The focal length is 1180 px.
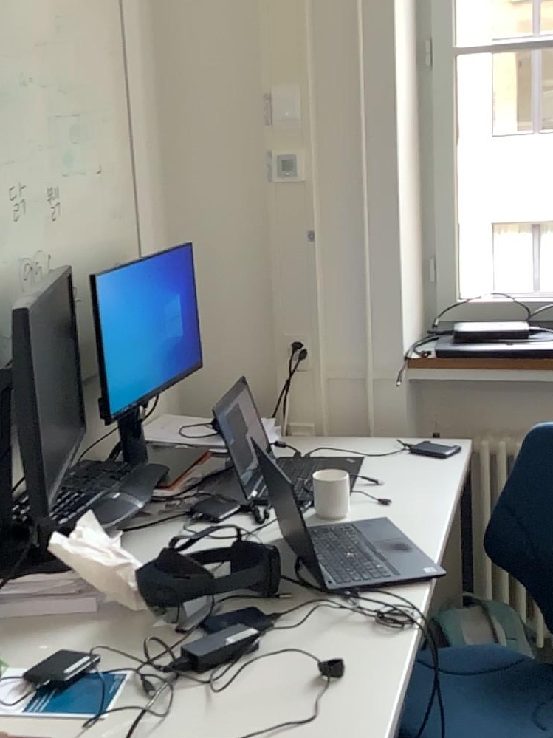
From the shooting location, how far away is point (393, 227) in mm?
3139

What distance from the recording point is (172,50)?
3199 mm

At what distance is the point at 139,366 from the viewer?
3.07 meters

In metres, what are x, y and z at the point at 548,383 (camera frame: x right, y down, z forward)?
(0.74, 0.04, 3.24)

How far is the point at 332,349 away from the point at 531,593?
880 millimetres

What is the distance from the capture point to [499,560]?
8.73 feet

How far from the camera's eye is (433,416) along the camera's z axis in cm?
334

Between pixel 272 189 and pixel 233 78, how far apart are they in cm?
32

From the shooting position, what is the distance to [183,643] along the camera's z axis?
194 cm

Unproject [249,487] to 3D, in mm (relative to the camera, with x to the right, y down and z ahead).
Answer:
(-62, 277, 2735)

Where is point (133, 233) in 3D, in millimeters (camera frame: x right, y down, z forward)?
(-376, -357, 3076)

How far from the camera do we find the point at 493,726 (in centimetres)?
231

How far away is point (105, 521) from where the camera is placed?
2.42m

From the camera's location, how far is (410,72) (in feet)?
10.5
